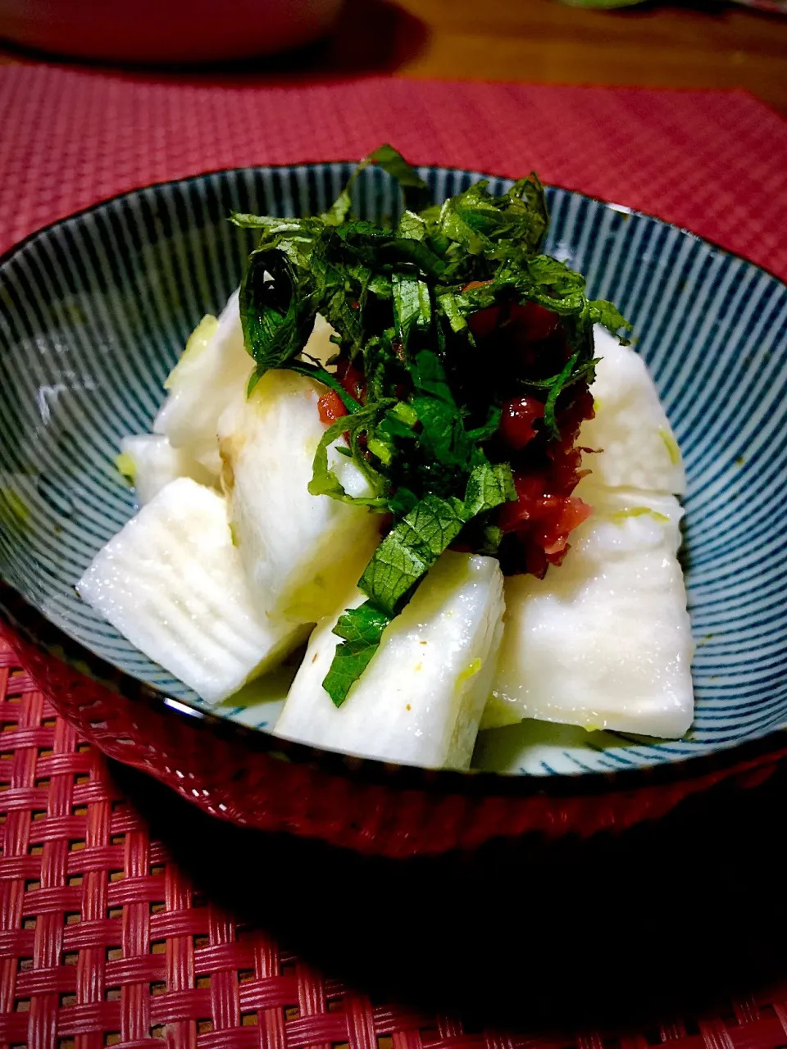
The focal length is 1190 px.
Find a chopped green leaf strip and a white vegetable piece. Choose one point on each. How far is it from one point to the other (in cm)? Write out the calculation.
Chopped green leaf strip: at (411, 551), depth ≈ 14.0 cm
White vegetable piece: at (602, 628), depth ≈ 15.5 cm
Gap in the image plane ≈ 2.7 cm
Depth gap = 15.5 - 14.0 = 1.5 cm
Total distance = √(gap in the image plane² + depth gap²) = √(2.7² + 1.5²) = 3.1 cm
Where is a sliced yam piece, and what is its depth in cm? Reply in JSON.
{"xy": [284, 505], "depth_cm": 14.9}
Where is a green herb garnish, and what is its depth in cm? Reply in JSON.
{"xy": [420, 363], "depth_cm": 14.6}
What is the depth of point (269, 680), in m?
0.161
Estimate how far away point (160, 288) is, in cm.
19.5
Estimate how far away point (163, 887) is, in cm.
14.0
